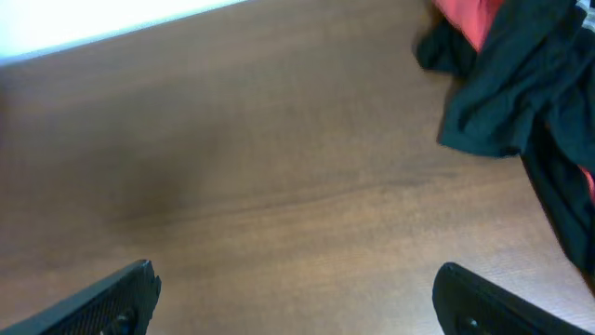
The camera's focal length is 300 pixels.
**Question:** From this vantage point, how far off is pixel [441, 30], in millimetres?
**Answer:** 464 millimetres.

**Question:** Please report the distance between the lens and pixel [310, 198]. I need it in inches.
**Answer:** 16.3 inches.

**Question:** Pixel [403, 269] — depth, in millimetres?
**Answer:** 367 millimetres.

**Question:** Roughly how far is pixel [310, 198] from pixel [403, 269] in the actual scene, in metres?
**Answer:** 0.147 metres.

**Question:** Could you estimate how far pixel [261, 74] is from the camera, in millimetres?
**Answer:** 503 millimetres.

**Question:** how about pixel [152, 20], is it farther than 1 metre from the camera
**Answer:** No.

